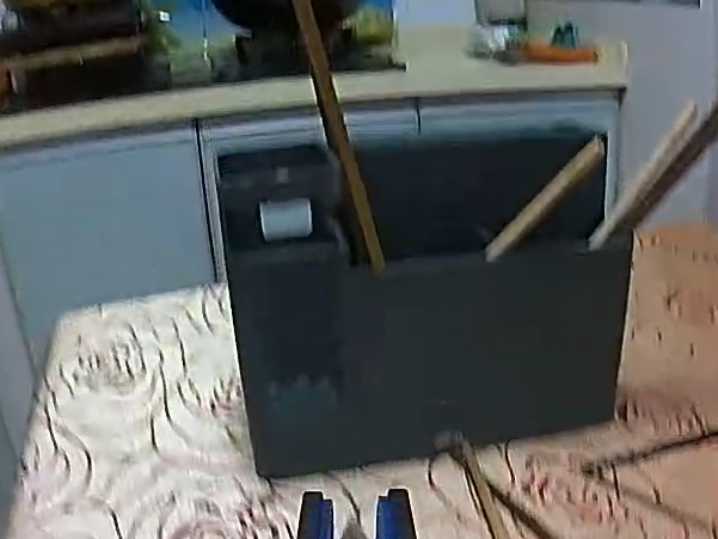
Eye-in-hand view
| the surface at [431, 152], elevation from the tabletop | 16 centimeters |
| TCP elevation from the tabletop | 15 centimeters |
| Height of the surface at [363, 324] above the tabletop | 9 centimeters |
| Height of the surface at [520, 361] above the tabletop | 5 centimeters |
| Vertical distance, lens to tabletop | 24 centimeters |
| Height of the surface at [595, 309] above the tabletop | 8 centimeters |
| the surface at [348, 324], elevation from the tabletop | 9 centimeters |
